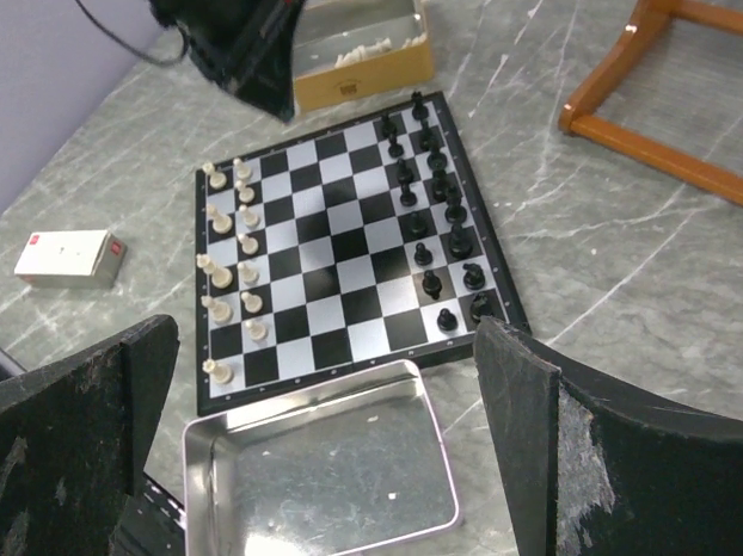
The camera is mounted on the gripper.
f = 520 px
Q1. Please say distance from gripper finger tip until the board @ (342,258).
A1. 12.8 in.

